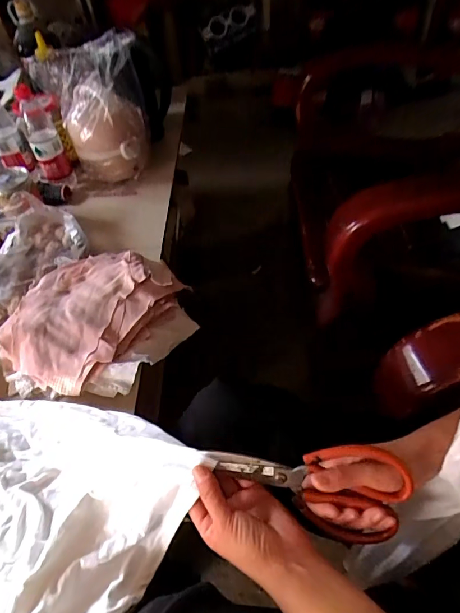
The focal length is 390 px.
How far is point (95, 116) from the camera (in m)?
0.792
